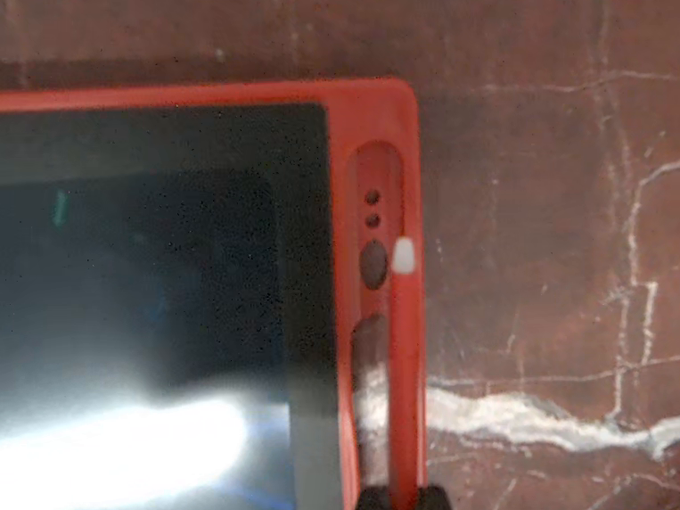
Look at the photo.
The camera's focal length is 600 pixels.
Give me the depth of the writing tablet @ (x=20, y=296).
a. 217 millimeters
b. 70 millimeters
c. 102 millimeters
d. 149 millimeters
c.
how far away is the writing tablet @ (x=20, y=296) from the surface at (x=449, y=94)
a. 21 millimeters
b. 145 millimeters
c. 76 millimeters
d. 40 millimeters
c.
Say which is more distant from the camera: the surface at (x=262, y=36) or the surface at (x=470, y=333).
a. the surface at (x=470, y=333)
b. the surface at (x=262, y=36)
a.
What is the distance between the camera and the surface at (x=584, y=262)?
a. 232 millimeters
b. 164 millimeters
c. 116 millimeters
c.
